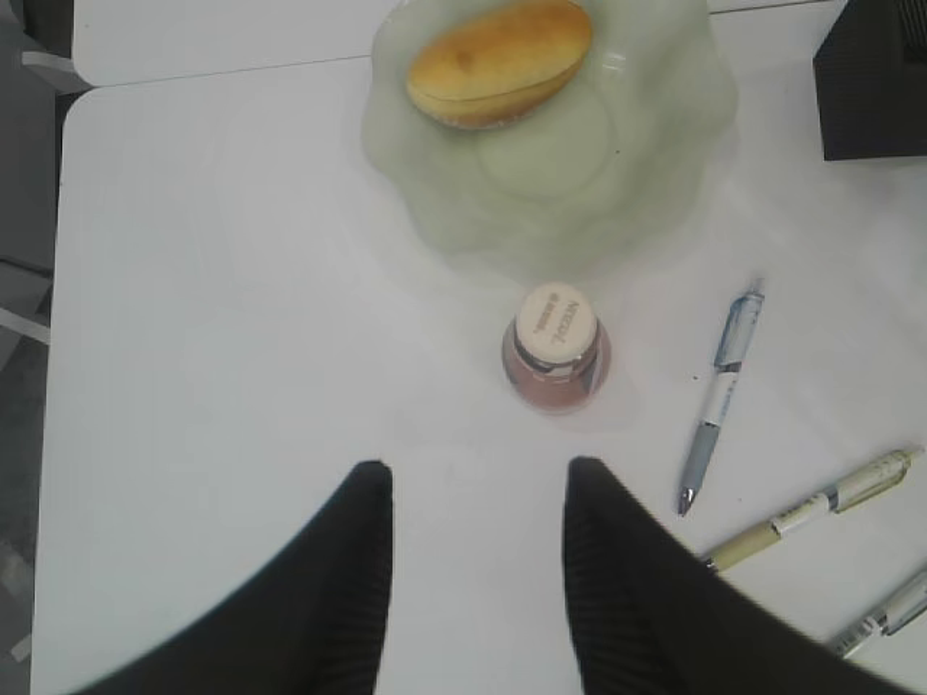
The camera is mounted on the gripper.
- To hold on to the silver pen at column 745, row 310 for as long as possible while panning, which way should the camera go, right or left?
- Right.
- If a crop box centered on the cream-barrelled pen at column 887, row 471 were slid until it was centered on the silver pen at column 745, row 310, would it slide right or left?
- Left.
